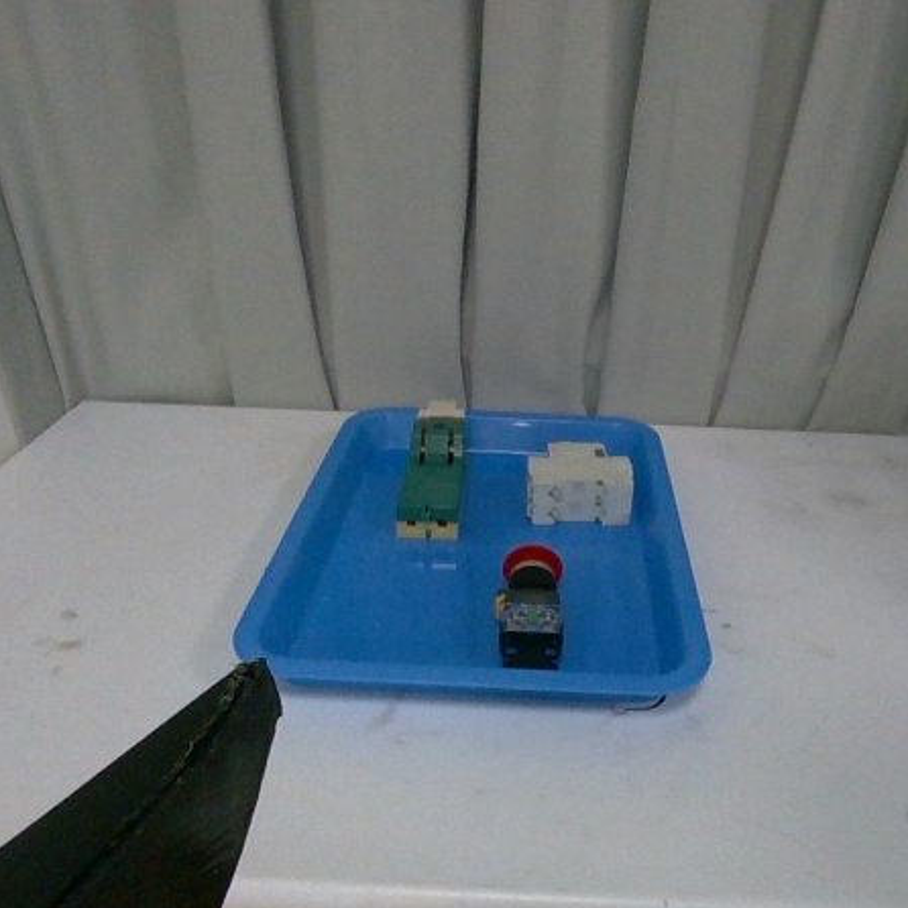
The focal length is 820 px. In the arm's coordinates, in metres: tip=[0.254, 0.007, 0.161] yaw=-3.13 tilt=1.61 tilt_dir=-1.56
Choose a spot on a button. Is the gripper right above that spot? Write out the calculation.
Button: pixel (530, 603)
Spot straight below the gripper: below the picture
Gap right in the picture: about 0.007 m
Gap up in the picture: about 0.306 m
Picture right, in the arm's axes = (cos(yaw), sin(yaw)) = (cos(-3.13), sin(-3.13)) = (-1.000, -0.012)
Picture up, in the arm's axes = (-sin(yaw), cos(yaw)) = (0.012, -1.000)
Move = gap right * picture right + gap up * picture up = 0.007 * (-1.000, -0.012) + 0.306 * (0.012, -1.000) = (-0.003, -0.306) m
Target = tip + move = (0.254, 0.007) + (-0.003, -0.306) = (0.251, -0.299) m
Length of the move = sqrt((-0.003)^2 + (-0.306)^2) = 0.306 m
Lined up (within 0.02 m)? 0.306 >= 0.02, so no
